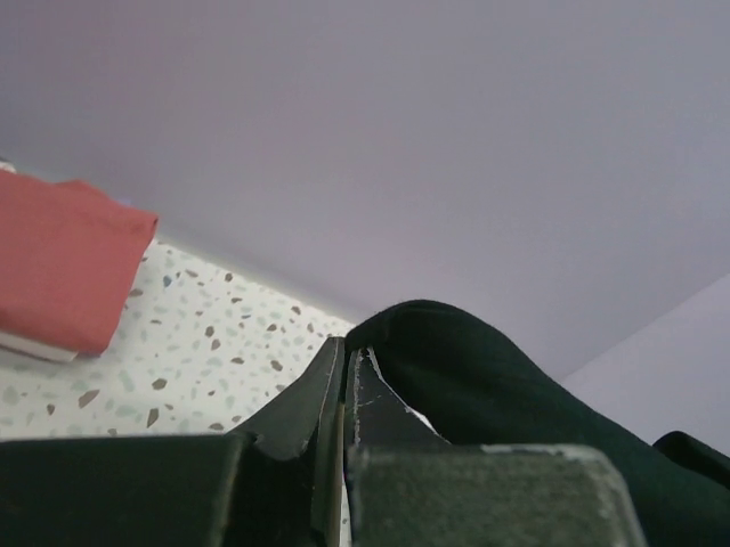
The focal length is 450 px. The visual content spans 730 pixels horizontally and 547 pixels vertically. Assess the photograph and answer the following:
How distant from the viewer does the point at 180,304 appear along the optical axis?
657mm

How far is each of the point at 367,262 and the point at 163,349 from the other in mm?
353

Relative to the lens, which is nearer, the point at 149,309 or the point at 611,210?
the point at 149,309

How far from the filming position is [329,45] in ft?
1.79

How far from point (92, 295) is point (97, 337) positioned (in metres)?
0.05

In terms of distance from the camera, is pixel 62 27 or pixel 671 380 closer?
pixel 62 27

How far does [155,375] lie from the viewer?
0.57 meters

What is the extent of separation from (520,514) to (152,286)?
0.70m

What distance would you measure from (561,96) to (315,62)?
12.95 inches

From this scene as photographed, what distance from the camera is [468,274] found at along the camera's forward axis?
80.4cm

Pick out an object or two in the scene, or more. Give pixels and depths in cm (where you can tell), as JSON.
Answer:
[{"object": "table", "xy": [205, 342], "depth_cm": 64.2}, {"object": "pink t-shirt", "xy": [57, 274], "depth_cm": 48.7}, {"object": "black t-shirt", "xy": [479, 388]}]

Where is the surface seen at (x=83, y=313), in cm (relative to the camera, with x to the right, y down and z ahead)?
(-31.6, 4.0, 48.2)

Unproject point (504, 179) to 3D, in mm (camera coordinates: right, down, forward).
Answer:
(201, -149, 675)

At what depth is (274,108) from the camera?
0.60 metres

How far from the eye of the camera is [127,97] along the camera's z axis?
0.58 meters

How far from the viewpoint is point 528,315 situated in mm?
880

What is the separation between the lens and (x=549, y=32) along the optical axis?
21.16 inches

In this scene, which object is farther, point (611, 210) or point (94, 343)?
point (611, 210)
